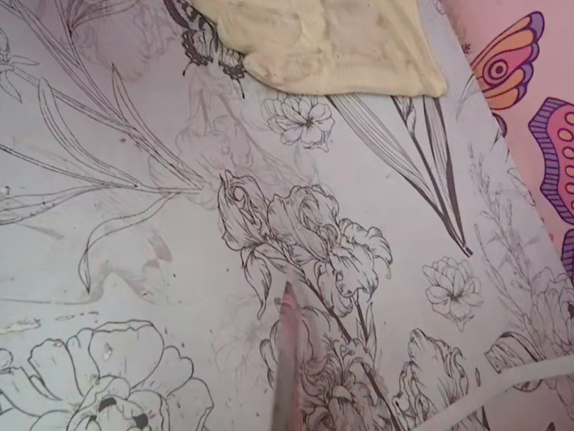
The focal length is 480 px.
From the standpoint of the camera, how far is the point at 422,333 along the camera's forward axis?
352 millimetres

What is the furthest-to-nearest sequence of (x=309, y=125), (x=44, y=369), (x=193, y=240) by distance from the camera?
(x=309, y=125), (x=193, y=240), (x=44, y=369)

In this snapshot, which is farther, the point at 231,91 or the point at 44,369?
the point at 231,91

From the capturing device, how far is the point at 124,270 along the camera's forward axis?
0.848 ft

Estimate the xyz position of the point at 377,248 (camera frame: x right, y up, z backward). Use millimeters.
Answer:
(67, -24, -361)

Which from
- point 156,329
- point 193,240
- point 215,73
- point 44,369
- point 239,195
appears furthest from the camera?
point 215,73

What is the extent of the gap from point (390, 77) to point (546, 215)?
229mm

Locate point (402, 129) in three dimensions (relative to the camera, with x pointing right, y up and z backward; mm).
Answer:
(101, 70, -431)

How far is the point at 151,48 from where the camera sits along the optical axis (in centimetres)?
32.4

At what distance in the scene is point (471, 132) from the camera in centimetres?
48.6

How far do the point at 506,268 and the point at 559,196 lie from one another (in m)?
0.13

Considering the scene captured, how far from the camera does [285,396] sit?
0.910 feet

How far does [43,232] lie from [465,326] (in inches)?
12.12

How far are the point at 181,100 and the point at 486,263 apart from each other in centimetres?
28.6

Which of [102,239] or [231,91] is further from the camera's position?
[231,91]

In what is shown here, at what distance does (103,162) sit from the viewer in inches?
10.86

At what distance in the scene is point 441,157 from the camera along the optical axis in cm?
44.6

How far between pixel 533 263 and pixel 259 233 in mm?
290

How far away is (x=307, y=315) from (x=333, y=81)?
186mm

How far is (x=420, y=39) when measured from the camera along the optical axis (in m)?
0.48

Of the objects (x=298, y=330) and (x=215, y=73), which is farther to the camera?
(x=215, y=73)

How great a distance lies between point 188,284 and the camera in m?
0.27

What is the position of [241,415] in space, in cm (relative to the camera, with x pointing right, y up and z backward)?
(-2.6, -10.4, -26.1)
